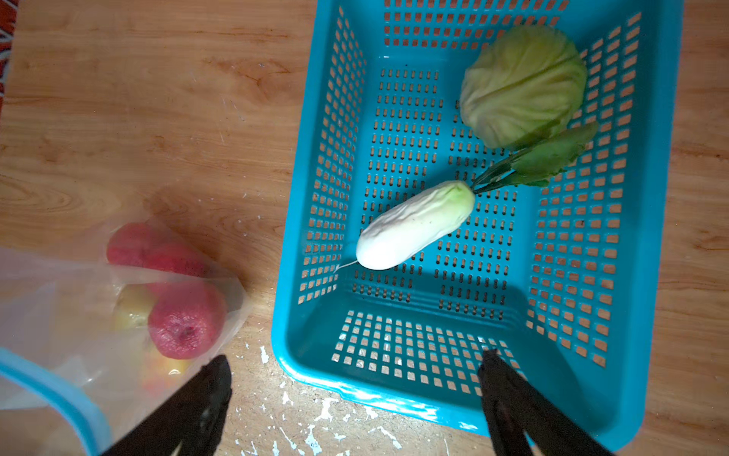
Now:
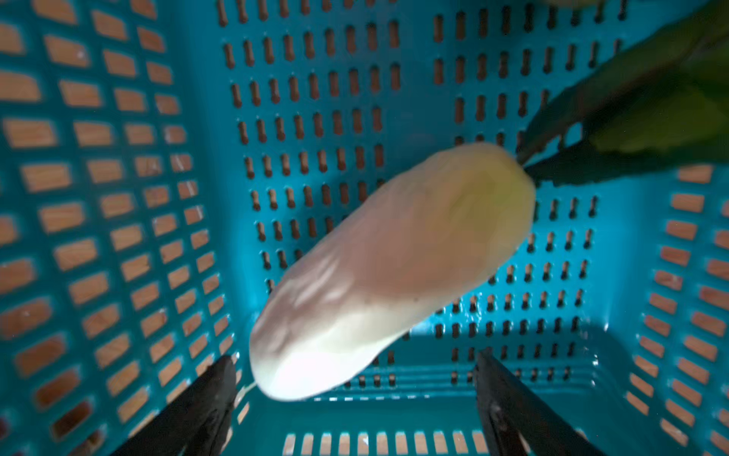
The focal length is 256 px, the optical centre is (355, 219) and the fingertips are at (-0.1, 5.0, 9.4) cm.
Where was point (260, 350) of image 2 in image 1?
[366, 236]
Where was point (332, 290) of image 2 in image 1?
[400, 216]
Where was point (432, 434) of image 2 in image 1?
[425, 326]
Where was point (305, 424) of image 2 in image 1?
[359, 308]
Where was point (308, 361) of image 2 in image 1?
[387, 239]
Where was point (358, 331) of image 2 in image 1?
[408, 229]
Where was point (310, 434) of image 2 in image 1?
[361, 313]
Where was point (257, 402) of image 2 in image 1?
[339, 288]
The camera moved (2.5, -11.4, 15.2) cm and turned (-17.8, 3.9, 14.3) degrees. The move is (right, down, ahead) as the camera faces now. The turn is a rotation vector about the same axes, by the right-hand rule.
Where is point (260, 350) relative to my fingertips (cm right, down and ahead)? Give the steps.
In image 1: (366, 236)
Lens distortion: small
With the camera's turn undone = (366, 236) rotated by (17.8, -3.9, -14.3) degrees = (342, 155)
Shift in y = 155 − 350 = -195 px
Pixels from centre = 155 − 219 = -64 px
Depth = (focal length × move down − pixels from centre × move ahead) / shift = (256 × (-11.4) − (-64) × 15.2) / (-195) = (-2918.4 − (-972.8)) / (-195) = -1945.6 / (-195) = 10.0 cm
Right of the camera ≈ -3.7 cm
Down from the camera ≈ 4.8 cm
From the fingertips = (right, down, depth) − fingertips = (-3.7, 4.8, 10.0) − (-0.1, 5.0, 9.4) = (-3.6, -0.2, 0.6) cm
If I closed now, would that point be between the fingertips? maybe
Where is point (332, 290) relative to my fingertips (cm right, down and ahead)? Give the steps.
In image 1: (400, 216)
Lens distortion: small
With the camera's turn undone = (400, 216) rotated by (17.8, -3.9, -14.3) degrees = (372, 125)
Shift in y = 125 − 290 = -165 px
Pixels from centre = 125 − 219 = -94 px
Depth = (focal length × move down − pixels from centre × move ahead) / shift = (256 × (-11.4) − (-94) × 15.2) / (-165) = (-2918.4 − (-1428.8)) / (-165) = -1489.6 / (-165) = 9.0 cm
Right of the camera ≈ -0.8 cm
Down from the camera ≈ 2.3 cm
From the fingertips = (right, down, depth) − fingertips = (-0.8, 2.3, 9.0) − (-0.1, 5.0, 9.4) = (-0.7, -2.7, -0.4) cm
If I closed now, would that point be between the fingertips? no
